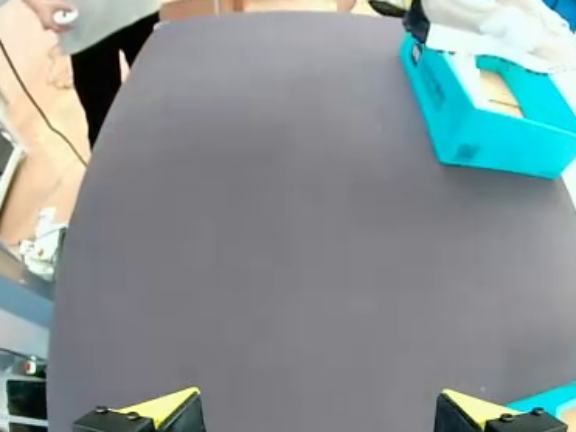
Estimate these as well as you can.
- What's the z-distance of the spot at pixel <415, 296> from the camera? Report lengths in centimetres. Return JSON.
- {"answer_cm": 41.2}
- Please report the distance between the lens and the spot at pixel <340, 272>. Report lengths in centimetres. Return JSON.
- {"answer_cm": 43.0}
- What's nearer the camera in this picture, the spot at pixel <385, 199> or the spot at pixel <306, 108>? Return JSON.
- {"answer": "spot at pixel <385, 199>"}
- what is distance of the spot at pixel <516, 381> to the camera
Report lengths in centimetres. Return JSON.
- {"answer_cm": 34.1}
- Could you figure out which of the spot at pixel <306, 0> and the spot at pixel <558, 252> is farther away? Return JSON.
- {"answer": "spot at pixel <306, 0>"}
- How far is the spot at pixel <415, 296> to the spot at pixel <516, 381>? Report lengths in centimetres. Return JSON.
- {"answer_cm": 20.9}
